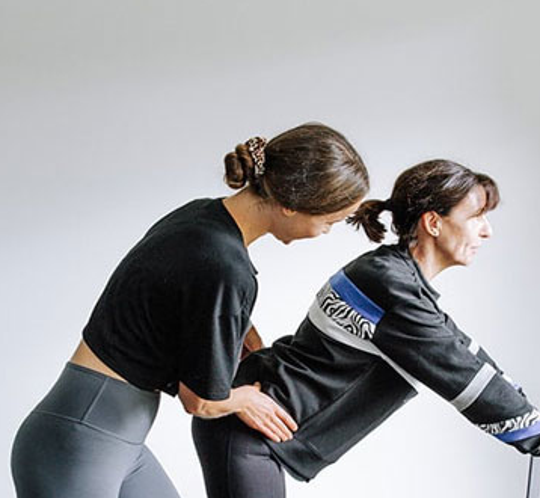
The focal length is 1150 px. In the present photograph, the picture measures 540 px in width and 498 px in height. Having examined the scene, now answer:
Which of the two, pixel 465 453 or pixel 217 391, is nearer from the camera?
pixel 217 391

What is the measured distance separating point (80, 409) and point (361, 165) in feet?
2.05

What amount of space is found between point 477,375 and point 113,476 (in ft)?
2.55

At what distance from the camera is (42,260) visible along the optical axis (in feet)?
11.1

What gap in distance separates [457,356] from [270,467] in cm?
45

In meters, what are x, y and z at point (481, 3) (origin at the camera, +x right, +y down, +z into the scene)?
(0.61, -0.70, 3.39)

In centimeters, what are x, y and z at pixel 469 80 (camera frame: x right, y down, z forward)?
(58, -48, 341)

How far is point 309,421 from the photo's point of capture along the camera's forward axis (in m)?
2.41

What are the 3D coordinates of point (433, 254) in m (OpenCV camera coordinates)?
(0.34, 0.01, 2.39)

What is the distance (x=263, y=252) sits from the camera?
3412mm

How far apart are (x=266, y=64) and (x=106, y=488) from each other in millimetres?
1764

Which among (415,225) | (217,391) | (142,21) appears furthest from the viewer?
(142,21)

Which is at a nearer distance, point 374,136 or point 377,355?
point 377,355

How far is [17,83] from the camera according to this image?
335 centimetres

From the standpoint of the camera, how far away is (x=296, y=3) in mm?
3374

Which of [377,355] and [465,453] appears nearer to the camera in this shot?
[377,355]

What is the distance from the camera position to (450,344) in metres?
2.27

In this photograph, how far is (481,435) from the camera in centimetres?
346

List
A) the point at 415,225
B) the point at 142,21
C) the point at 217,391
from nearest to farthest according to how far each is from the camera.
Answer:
1. the point at 217,391
2. the point at 415,225
3. the point at 142,21

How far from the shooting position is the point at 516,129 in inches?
135

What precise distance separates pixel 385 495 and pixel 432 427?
25cm

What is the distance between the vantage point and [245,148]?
195cm

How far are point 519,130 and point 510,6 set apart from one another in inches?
13.8
